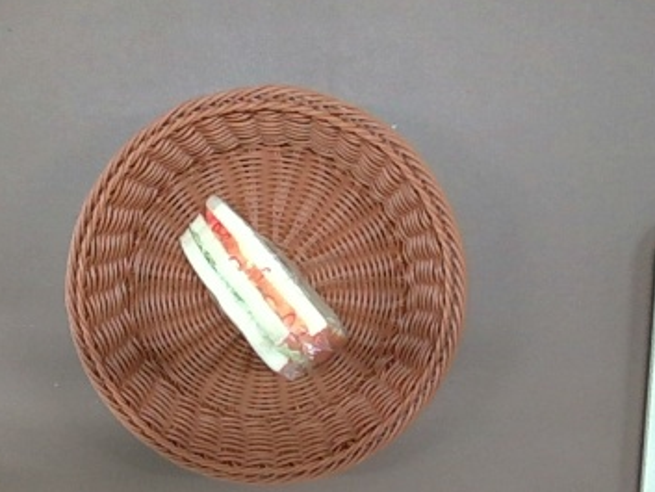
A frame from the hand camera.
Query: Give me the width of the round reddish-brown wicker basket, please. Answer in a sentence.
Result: The round reddish-brown wicker basket is approximately 11.5 in in width.
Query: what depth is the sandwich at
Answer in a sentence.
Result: The sandwich appears at a camera distance of 19.0 in.
